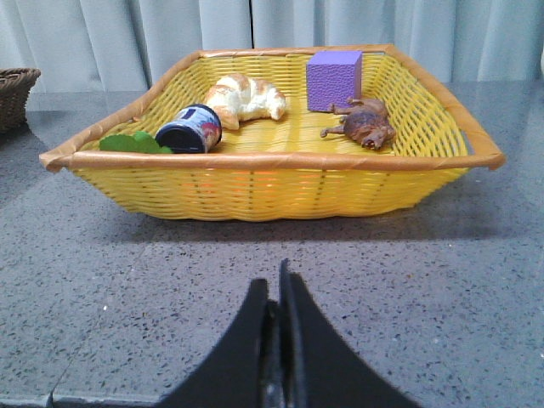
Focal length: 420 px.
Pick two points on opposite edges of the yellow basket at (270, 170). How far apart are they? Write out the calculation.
Physical size ≈ 29.0 cm
Edge pixels: (66, 141), (480, 127)
Apparent size = √((480 - 66)² + (141 - 127)²) = 414 px
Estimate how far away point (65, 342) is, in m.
0.22
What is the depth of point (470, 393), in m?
0.18
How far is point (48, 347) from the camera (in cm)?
21.6
